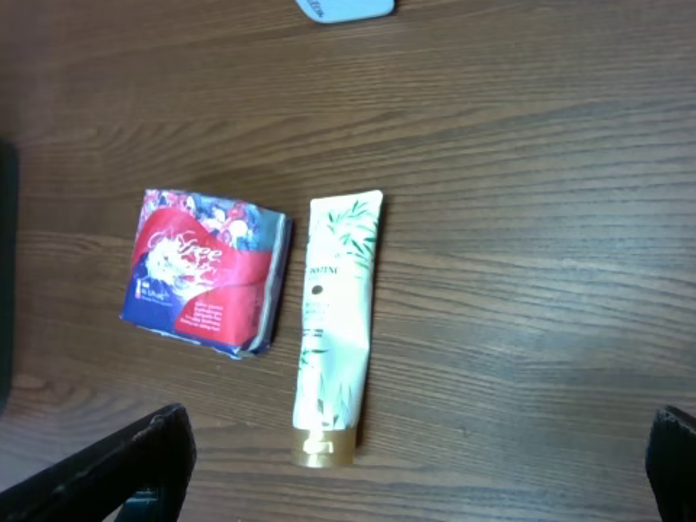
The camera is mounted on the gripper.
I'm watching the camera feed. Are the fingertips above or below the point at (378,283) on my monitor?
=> Below.
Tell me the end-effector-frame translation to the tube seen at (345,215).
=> Left 6.0 cm / down 5.5 cm / forward 29.0 cm.
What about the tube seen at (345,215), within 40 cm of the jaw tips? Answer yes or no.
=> Yes.
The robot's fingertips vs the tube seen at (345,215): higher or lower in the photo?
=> Lower.
